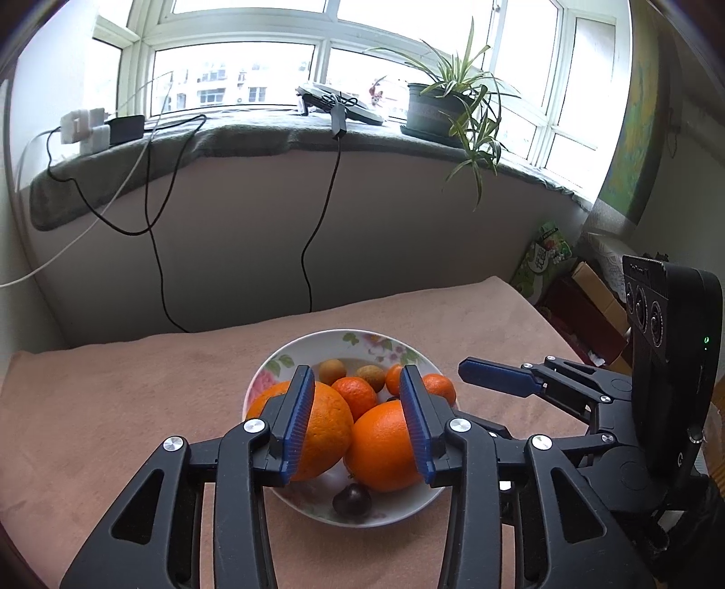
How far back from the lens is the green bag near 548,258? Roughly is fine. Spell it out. Six hundred seventy-six millimetres.
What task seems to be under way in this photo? Picking up or placing fruit
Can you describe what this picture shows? Black gripper jaws reach over a floral-rimmed dish of assorted fruit on a pinkish cloth, with cables and a potted plant along a windowsill behind.
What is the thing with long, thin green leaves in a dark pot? A potted houseplant
